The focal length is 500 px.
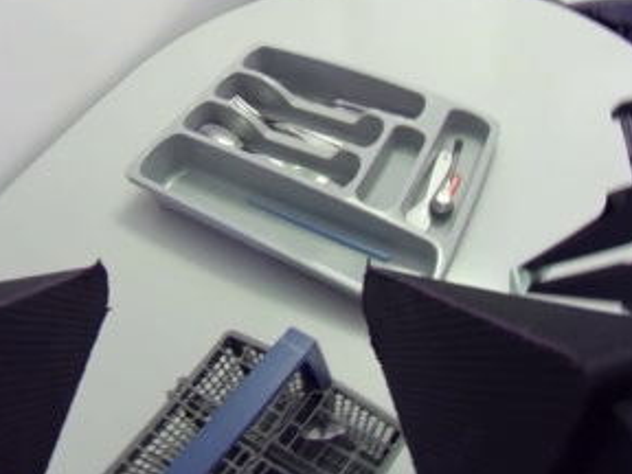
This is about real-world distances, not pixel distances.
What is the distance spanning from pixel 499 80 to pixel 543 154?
0.151 m

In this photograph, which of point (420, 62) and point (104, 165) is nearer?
point (104, 165)

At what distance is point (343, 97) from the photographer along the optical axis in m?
0.653

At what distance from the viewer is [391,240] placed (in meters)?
0.507

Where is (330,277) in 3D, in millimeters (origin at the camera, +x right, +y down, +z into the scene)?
(14, 38, 460)

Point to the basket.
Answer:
[227,464]

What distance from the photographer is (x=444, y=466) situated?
0.265ft

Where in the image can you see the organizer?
[314,167]

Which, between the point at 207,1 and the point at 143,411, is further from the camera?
the point at 207,1

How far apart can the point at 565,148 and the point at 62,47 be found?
71.2 cm

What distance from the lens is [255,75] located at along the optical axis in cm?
62.0

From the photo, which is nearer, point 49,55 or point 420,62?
point 49,55

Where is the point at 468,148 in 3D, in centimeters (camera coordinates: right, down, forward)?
(19.1, -10.4, 59.1)

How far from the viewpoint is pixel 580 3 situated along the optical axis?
31.13 inches

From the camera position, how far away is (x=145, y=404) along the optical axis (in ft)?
1.431

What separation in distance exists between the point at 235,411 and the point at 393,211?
0.316m

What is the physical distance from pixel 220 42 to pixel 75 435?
0.636 m

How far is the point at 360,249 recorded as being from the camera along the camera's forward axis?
1.705 ft

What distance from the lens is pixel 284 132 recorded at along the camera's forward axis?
62.4cm
